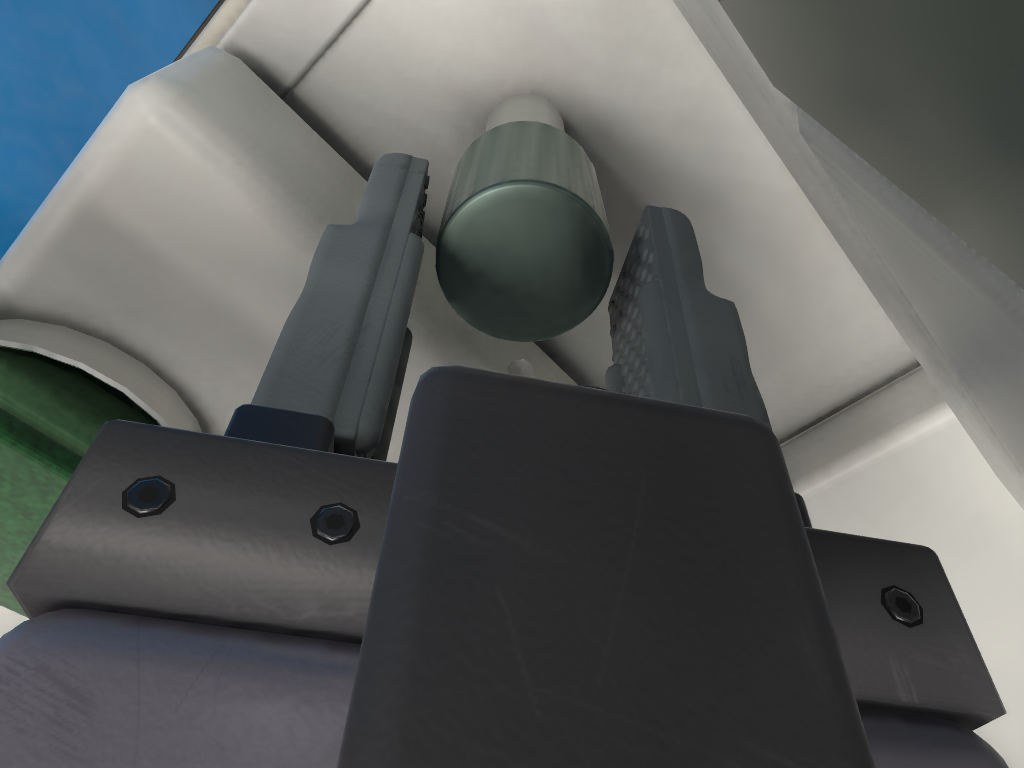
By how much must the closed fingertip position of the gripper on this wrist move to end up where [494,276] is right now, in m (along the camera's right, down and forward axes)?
(-0.007, 0.011, -0.017)

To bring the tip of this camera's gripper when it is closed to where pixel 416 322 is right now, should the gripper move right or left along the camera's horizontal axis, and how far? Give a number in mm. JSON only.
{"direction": "left", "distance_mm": 29}

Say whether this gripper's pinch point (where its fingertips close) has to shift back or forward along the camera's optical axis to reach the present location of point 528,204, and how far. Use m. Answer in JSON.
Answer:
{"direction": "back", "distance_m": 0.026}

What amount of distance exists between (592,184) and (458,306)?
0.128 ft

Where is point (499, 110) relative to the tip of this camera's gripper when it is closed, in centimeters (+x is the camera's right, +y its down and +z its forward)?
(-0.7, -4.4, 4.2)

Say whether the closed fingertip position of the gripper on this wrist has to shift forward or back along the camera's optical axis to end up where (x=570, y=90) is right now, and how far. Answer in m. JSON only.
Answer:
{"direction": "forward", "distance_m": 0.047}

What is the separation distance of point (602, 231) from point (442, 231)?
0.100 ft

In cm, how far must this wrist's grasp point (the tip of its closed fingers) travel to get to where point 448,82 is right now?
7.5

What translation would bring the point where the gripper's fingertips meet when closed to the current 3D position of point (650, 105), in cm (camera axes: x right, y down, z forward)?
(3.8, -4.9, 4.9)

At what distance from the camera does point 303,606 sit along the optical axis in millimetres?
62

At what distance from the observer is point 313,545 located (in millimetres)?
67

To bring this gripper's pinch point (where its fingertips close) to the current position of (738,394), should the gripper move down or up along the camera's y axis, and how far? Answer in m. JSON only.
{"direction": "down", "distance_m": 0.034}

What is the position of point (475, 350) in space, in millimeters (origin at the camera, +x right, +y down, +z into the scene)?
(-11, -10, 201)

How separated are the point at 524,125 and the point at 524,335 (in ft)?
0.162

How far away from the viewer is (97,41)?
4.318 feet

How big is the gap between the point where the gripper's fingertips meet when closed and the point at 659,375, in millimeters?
57

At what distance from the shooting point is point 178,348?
0.191m

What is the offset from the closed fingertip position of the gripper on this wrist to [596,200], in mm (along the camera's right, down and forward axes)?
(14, -4, -14)

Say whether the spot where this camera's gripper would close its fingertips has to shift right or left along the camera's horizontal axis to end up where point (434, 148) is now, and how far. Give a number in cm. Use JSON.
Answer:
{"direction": "left", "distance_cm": 2.7}

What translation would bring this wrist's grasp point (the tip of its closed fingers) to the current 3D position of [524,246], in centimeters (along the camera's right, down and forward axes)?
(-0.1, 0.6, -2.1)
